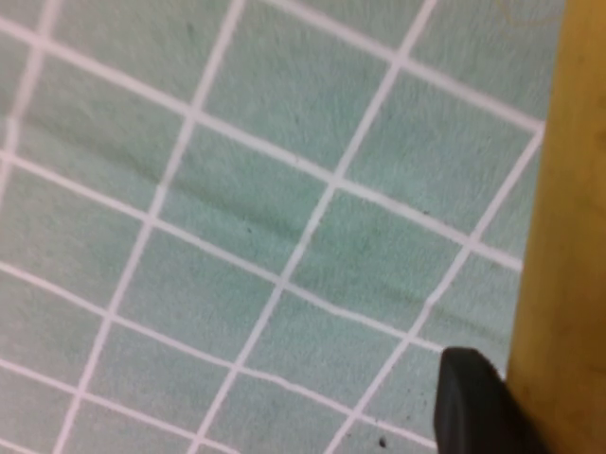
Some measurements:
**Question:** Along the viewing direction, how far away is the surface at (132, 117)? (in m) Roughly is fine.
**Answer:** About 0.18 m.

**Question:** In terms of depth, which comes first from the camera: the surface at (379, 324) or the surface at (573, 368)?
**Answer:** The surface at (573, 368).

**Question:** What's the depth to the surface at (125, 90)? (in m) Roughly is fine.
**Answer:** About 0.17 m.

**Question:** The surface at (393, 61) is how far from the camera? (in m) Roughly is fine.
**Answer:** About 0.17 m.

**Question:** how far away is the surface at (54, 90) from the camera in this shot
(in m) Roughly is fine.
**Answer:** About 0.17 m.

